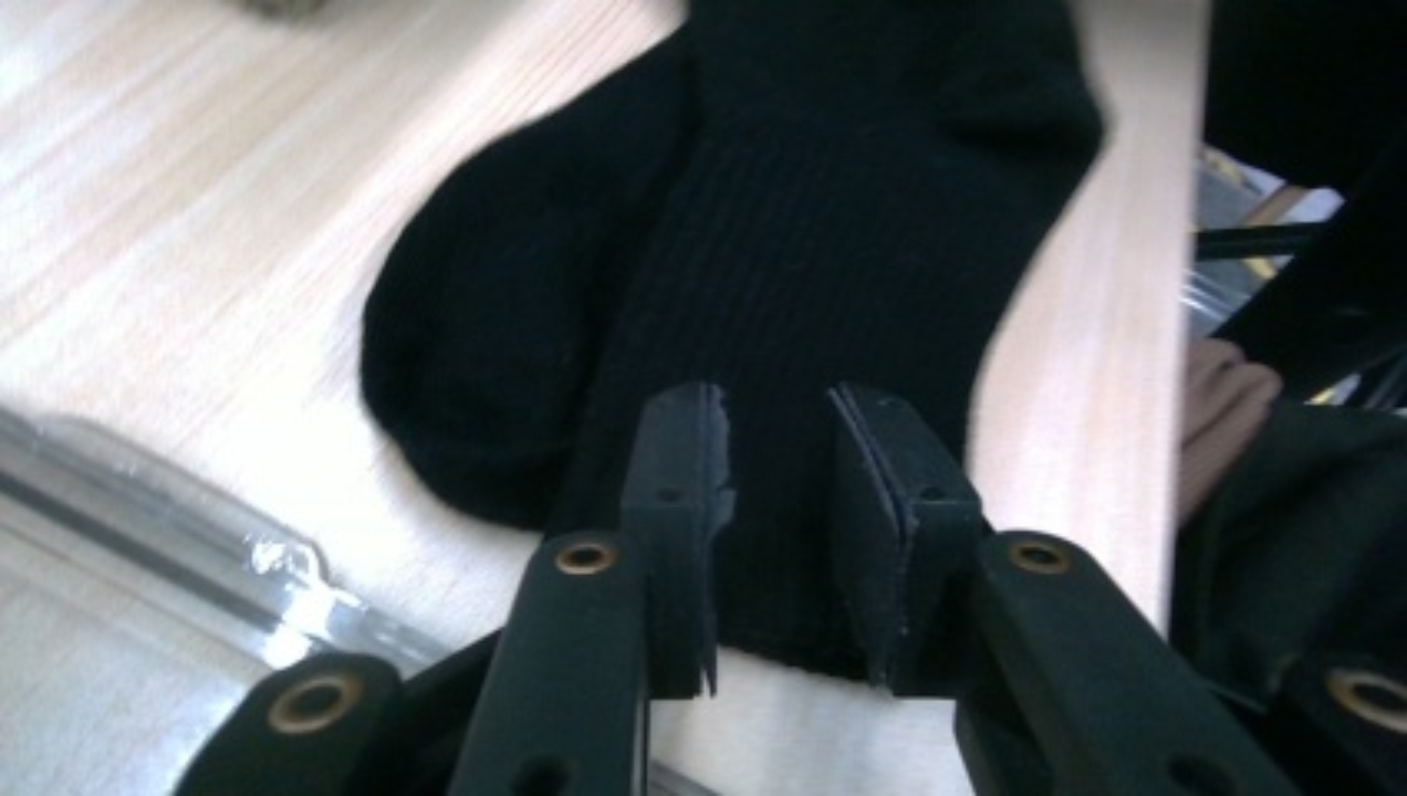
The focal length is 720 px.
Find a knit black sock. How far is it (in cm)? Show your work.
Location: (489, 303)
Edges: (418, 216), (616, 291)
Apparent span = sqrt((616 - 418)**2 + (291 - 216)**2) = 212 px
Actual span ~ 3.1 cm
Distance from the camera = focal length * actual span / apparent span = 720 * 3.1 / 212 = 10.5 cm
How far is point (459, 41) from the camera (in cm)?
14.8
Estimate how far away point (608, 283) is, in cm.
11.0
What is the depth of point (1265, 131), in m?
1.223
